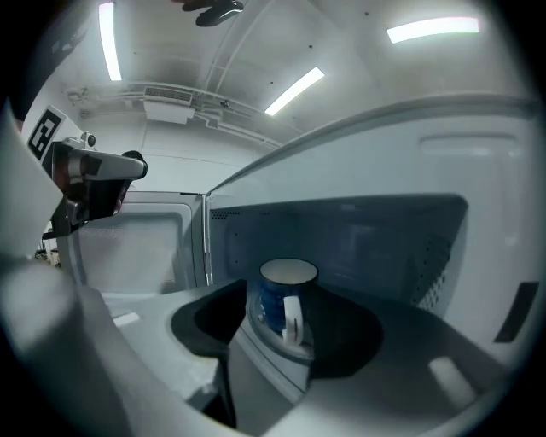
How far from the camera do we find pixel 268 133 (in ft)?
11.351

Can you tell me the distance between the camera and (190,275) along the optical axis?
231mm

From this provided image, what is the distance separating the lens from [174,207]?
8.29 inches

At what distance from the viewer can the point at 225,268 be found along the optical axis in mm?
268

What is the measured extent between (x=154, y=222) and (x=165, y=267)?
9.4 centimetres

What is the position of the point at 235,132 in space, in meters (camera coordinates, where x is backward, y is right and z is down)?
(-2.597, -0.871, -1.936)

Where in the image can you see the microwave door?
(128,247)

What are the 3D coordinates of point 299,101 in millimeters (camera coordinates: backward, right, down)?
(-2638, 678, -2965)

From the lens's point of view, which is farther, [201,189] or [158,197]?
[201,189]

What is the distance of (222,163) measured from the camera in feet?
9.594

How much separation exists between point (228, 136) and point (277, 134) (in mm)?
1607

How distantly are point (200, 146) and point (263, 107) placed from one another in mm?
1922

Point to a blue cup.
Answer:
(287, 300)

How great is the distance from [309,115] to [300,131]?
32.64 inches

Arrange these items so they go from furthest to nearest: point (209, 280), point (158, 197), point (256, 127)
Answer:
point (256, 127) → point (209, 280) → point (158, 197)

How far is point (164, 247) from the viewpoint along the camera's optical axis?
0.206 meters

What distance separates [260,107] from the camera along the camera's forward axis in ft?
9.291

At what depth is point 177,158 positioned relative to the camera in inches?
91.23

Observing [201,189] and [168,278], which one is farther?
[201,189]
